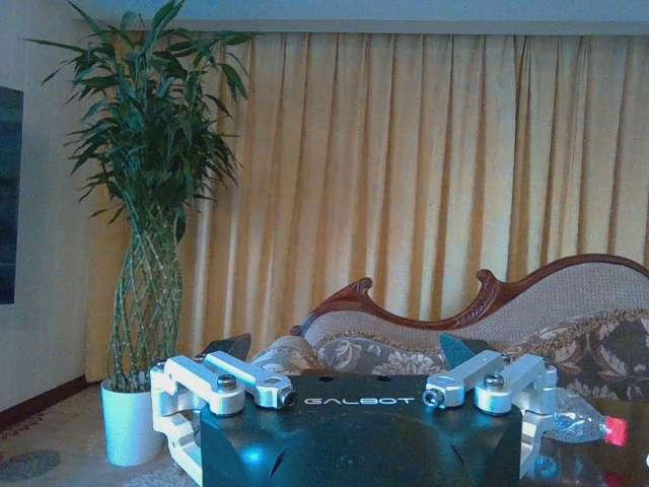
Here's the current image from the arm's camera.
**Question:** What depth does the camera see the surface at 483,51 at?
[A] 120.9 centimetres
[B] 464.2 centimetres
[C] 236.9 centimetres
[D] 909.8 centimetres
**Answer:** C

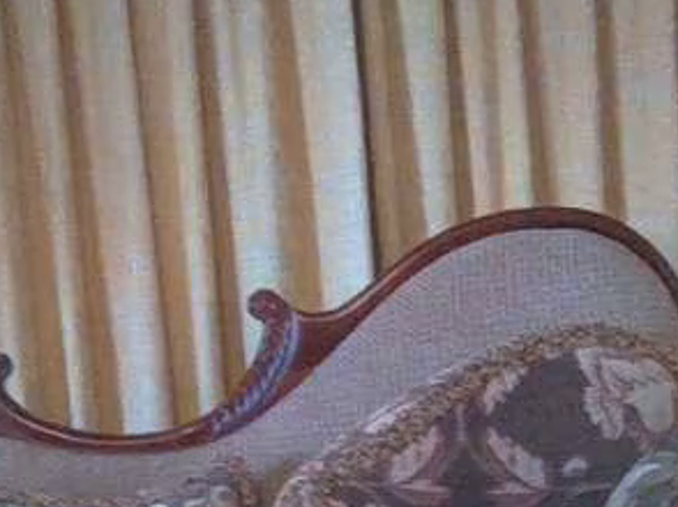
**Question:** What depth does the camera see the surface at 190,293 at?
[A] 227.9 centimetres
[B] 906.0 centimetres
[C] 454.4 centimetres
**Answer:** A

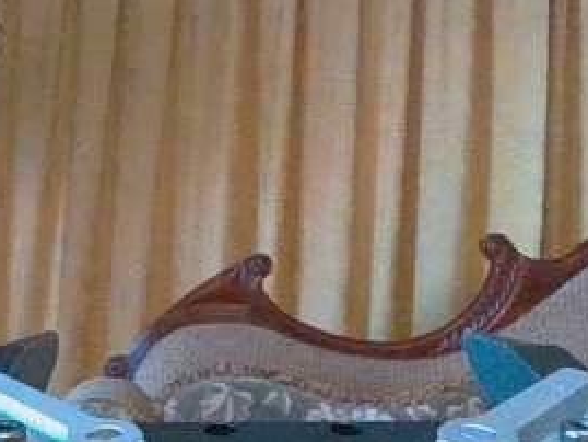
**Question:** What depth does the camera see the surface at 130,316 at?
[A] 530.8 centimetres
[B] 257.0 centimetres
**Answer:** B

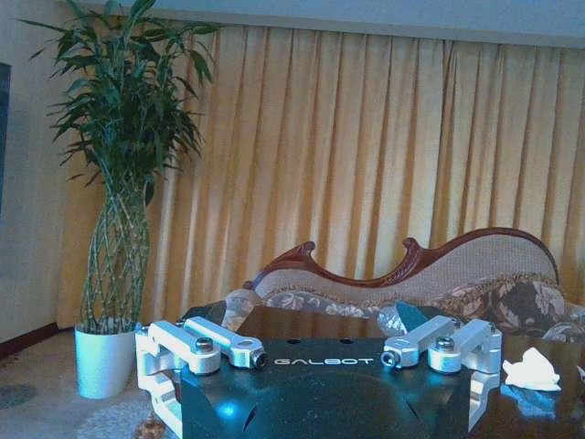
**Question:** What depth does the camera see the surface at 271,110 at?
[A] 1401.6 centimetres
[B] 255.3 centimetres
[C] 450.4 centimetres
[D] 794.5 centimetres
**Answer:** B

